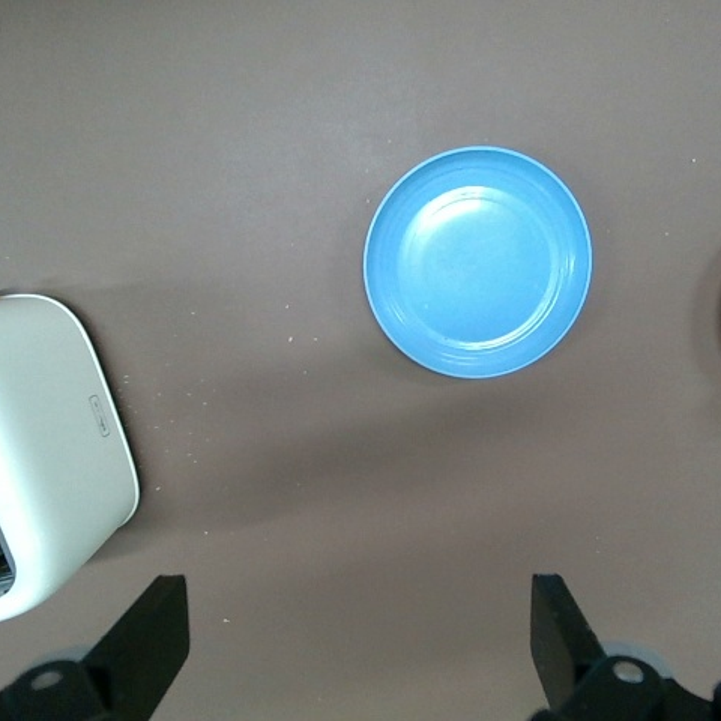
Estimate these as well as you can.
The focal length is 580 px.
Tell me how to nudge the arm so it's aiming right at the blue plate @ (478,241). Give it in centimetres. Right by 8.0 cm / up by 14.2 cm
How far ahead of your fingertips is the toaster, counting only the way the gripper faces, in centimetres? Approximately 23.2 cm
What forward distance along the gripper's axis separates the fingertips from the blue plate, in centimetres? Approximately 36.2 cm
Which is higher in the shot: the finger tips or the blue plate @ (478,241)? The blue plate @ (478,241)
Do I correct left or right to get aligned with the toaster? Left
